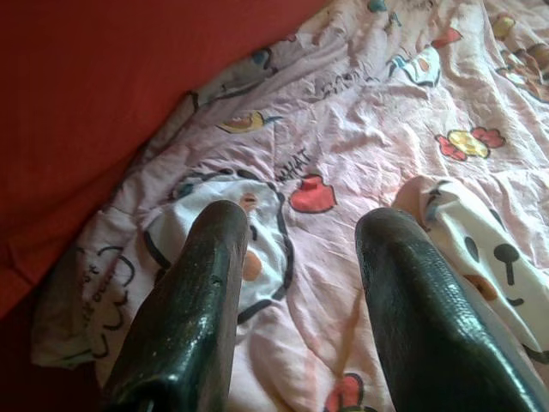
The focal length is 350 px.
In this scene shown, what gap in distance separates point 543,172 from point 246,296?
43.9cm

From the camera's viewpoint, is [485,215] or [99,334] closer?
[485,215]

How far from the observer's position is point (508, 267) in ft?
1.00

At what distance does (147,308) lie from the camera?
0.203 feet

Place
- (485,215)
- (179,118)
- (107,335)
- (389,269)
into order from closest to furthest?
(389,269), (485,215), (107,335), (179,118)

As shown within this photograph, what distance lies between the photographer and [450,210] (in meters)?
0.33

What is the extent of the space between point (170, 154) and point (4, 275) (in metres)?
0.23

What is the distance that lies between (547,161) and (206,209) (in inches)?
23.30

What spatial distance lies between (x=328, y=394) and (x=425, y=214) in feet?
0.63

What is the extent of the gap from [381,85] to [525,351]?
42.8 centimetres

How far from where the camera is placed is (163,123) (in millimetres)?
525

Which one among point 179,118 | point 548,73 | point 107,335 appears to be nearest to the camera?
point 107,335

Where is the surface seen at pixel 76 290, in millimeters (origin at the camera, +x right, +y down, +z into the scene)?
(-245, 102, 419)

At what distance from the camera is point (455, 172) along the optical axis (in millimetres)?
483

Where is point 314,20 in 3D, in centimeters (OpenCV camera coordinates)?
(7.9, -39.2, 71.8)

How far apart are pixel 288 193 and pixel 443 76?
1.420 feet

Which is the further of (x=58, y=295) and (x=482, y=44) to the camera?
(x=482, y=44)

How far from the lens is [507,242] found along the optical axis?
1.015 feet

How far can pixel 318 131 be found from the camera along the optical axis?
0.48 metres

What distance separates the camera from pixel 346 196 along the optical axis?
1.448 ft

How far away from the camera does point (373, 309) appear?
8.7cm

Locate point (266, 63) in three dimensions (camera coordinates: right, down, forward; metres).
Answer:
(-0.019, -0.263, 0.628)

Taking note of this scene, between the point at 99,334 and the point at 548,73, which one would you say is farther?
the point at 548,73
